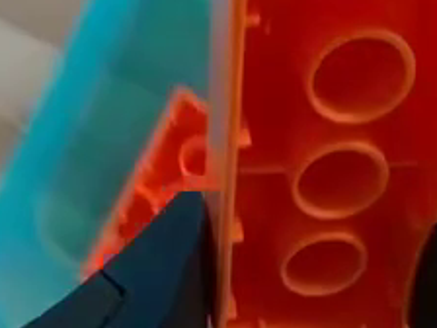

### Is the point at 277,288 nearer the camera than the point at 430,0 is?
no

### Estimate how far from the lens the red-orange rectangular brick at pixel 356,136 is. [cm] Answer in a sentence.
I'd say 7.9 cm.

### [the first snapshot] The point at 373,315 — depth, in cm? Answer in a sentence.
That's 9.7 cm.

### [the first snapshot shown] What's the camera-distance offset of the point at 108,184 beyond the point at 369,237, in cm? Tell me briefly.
Something like 12.3 cm.

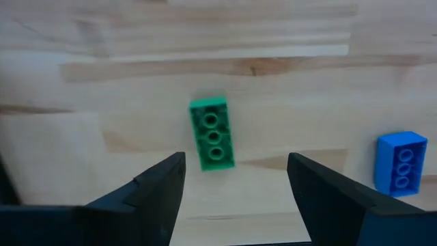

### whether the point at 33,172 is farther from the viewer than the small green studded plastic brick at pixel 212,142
yes

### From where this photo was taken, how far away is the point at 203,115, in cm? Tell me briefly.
Roughly 19.7 cm from the viewpoint.

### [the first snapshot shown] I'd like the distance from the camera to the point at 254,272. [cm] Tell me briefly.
9.0 cm from the camera.

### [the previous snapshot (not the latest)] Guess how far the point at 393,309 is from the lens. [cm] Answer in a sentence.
The point at 393,309 sits about 9.4 cm away.

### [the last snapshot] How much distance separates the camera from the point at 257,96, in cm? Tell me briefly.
Approximately 21.2 cm.

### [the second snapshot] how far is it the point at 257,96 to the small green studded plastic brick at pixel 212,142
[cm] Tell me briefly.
~6.1 cm

